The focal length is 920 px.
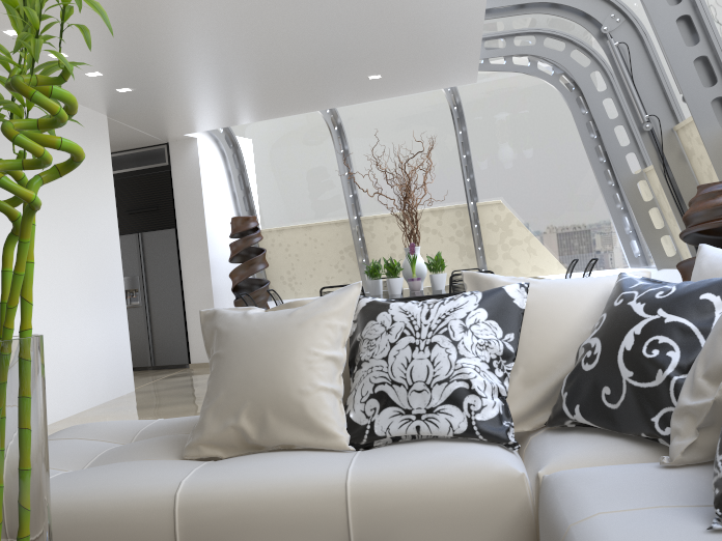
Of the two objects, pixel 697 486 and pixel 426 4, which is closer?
pixel 697 486

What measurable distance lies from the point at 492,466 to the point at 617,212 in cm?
912

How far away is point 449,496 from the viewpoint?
7.59 ft

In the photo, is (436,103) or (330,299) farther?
(436,103)

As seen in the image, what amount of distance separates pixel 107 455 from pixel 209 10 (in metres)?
4.11

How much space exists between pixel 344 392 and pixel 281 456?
1.42 feet

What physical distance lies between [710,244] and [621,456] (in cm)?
236

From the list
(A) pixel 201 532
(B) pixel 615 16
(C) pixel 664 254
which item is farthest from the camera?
(C) pixel 664 254

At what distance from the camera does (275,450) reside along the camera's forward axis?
2834 millimetres

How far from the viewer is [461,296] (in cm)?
283

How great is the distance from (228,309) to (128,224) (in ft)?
30.3

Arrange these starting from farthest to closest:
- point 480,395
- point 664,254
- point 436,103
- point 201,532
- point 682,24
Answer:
1. point 436,103
2. point 664,254
3. point 682,24
4. point 480,395
5. point 201,532

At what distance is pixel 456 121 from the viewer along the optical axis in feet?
36.6

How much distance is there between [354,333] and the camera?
2981mm

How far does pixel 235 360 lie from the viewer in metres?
2.82

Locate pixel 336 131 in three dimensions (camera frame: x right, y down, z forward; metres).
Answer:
(-0.31, -1.77, 11.70)

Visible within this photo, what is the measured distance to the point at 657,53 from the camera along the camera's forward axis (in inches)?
297

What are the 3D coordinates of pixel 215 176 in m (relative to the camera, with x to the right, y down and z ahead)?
(-1.89, -1.22, 11.87)

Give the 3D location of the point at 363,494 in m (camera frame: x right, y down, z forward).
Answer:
(0.01, 0.57, 2.34)

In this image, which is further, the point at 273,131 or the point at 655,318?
the point at 273,131

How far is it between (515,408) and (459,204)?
898 centimetres

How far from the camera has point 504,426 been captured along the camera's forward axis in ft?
8.45

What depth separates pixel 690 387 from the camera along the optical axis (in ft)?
6.95
